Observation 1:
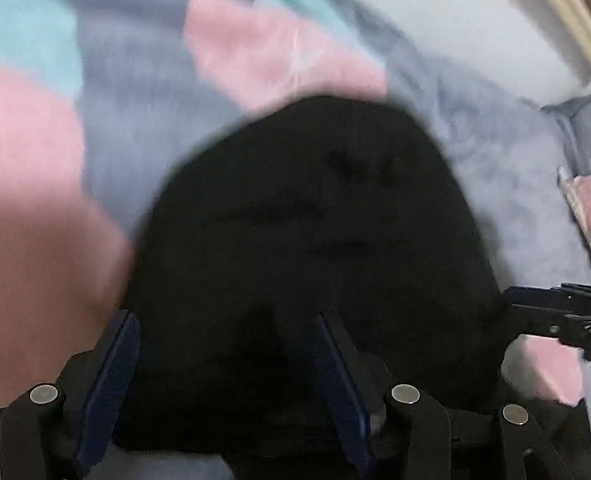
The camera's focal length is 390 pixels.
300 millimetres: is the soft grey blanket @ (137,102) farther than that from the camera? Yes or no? No
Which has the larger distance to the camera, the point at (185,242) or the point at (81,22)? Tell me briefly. The point at (81,22) is further.
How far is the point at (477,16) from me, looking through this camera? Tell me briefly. Its depth is about 460 millimetres.
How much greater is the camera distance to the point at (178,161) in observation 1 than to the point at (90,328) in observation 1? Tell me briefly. Just about 61 millimetres.
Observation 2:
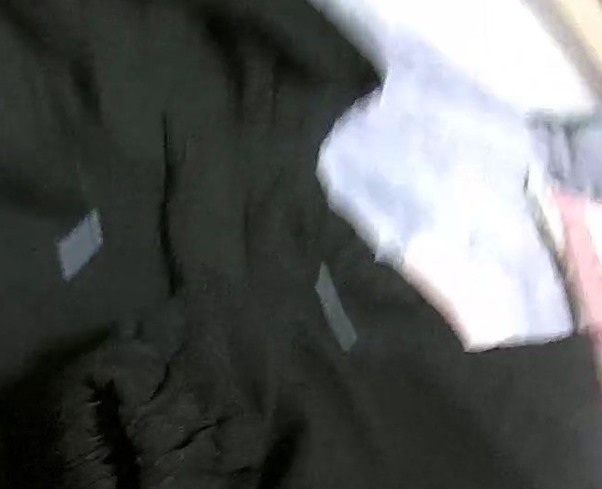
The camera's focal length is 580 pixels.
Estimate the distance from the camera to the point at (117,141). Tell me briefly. That's 228 millimetres.
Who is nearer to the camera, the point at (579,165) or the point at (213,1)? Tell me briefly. It's the point at (213,1).
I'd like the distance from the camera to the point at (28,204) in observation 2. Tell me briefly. 189 millimetres or so.
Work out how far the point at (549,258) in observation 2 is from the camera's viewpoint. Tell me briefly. The point at (549,258) in observation 2 sits about 738 millimetres away.
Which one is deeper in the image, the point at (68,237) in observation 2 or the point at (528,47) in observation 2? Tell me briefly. The more distant is the point at (528,47) in observation 2.
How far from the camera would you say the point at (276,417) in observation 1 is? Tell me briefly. 142 millimetres, roughly.
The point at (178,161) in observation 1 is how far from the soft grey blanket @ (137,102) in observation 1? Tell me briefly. About 46 millimetres apart.
